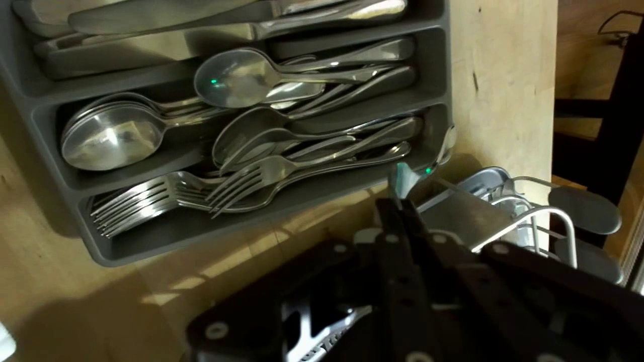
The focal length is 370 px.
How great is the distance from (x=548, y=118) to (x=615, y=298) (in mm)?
389

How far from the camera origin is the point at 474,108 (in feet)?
1.261

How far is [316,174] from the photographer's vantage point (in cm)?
32.3

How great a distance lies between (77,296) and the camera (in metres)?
0.313

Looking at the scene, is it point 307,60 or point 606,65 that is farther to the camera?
point 606,65

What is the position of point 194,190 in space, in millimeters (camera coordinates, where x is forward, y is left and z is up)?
(285, 101, -7)

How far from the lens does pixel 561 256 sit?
1.169 ft

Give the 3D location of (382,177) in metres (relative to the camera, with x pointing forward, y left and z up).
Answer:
(0.328, -0.051, 0.004)

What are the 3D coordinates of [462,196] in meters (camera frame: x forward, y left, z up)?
(0.334, -0.125, -0.013)

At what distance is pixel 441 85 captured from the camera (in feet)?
1.037

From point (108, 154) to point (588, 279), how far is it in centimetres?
26.7

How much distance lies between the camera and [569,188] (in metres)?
0.326

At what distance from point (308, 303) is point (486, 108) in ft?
1.161

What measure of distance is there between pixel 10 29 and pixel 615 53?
1.944 meters

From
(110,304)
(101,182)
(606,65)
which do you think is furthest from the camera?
(606,65)

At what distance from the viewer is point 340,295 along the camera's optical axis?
12.2 centimetres

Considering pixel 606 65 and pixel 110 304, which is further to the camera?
pixel 606 65

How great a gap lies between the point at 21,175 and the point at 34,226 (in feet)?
0.136

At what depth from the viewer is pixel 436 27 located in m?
0.293

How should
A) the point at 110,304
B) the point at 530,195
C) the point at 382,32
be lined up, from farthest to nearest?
the point at 530,195 → the point at 110,304 → the point at 382,32

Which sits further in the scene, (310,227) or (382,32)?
(310,227)

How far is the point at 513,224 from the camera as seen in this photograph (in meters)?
0.285

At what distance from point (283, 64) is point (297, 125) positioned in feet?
0.159
